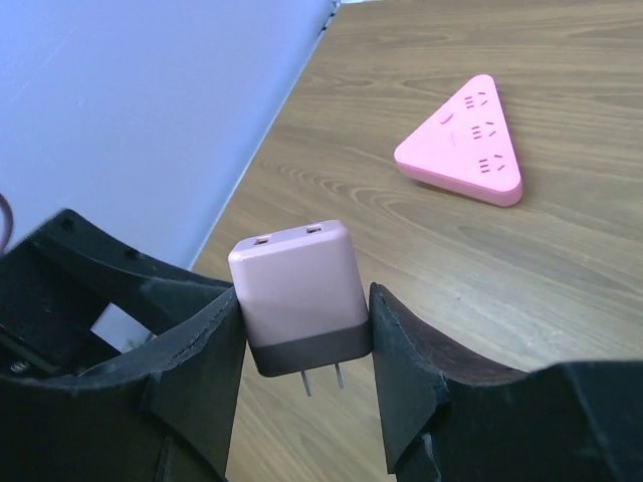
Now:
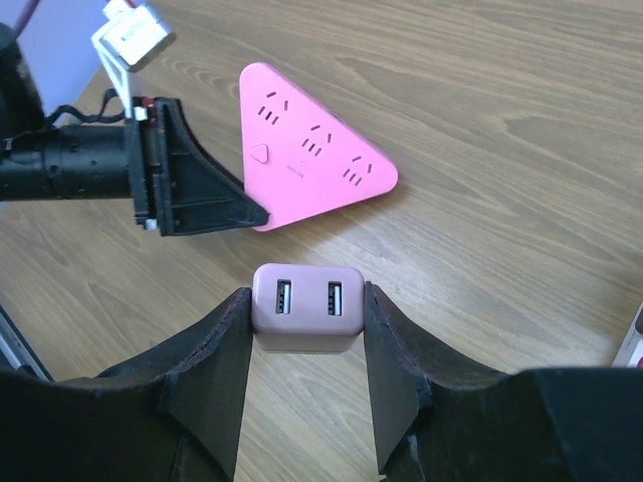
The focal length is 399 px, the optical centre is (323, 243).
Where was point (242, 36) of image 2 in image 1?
[359, 145]
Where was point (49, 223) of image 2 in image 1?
hidden
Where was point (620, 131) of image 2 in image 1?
out of view
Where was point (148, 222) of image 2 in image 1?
hidden
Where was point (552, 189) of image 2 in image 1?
out of view
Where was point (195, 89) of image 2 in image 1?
[321, 196]
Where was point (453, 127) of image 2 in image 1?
[588, 218]
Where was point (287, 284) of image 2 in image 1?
moved
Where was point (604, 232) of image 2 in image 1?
out of view
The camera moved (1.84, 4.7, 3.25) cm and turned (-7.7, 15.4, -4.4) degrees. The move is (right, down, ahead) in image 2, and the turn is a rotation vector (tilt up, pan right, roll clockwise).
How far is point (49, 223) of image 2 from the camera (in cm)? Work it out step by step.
In image 1: hidden, so can't triangulate
Estimated depth ≈ 51.6 cm
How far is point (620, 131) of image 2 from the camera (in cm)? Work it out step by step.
In image 1: out of view, so can't triangulate
Estimated depth ≈ 30.2 cm
